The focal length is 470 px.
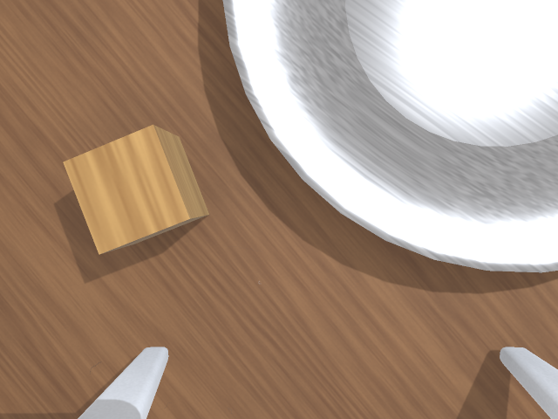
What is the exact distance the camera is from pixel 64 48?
0.160m

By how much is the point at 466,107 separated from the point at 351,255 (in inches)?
2.31

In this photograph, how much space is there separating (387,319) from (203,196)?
0.074 meters

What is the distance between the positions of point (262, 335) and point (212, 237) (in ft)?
0.122

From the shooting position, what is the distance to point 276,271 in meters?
0.159

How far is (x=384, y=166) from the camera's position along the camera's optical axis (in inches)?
5.65

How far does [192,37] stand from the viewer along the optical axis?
158 millimetres

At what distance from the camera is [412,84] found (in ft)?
0.495

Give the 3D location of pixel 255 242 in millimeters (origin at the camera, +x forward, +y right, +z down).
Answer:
(159, -8, 11)

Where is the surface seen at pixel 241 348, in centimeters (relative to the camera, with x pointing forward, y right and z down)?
(16.0, -1.3, 4.7)

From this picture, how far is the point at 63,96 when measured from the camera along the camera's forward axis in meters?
0.160

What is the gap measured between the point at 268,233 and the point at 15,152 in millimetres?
93

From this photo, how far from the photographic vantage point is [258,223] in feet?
0.520

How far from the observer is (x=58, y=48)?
0.525 feet

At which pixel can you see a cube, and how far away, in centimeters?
(135,188), 13.1 centimeters
